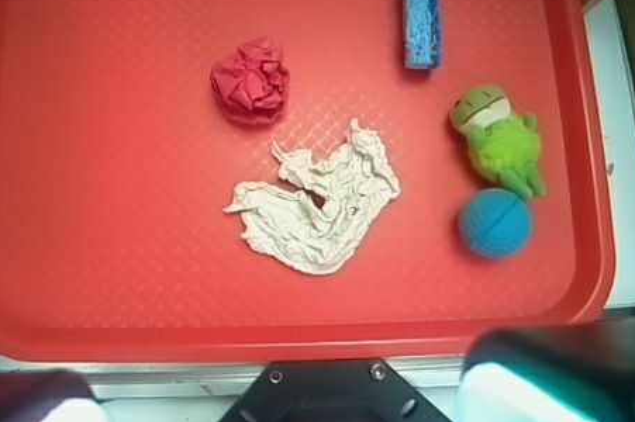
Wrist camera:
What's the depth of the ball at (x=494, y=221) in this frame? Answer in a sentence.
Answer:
Measured from the camera, the ball at (x=494, y=221) is 26.0 cm away.
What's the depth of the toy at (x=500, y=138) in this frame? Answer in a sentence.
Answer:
Measured from the camera, the toy at (x=500, y=138) is 27.0 cm away.
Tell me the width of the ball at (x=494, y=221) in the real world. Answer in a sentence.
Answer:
The ball at (x=494, y=221) is roughly 4.0 cm across.
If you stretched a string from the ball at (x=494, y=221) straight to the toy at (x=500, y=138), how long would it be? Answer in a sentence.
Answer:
The real-world distance between the ball at (x=494, y=221) and the toy at (x=500, y=138) is approximately 5.0 cm.
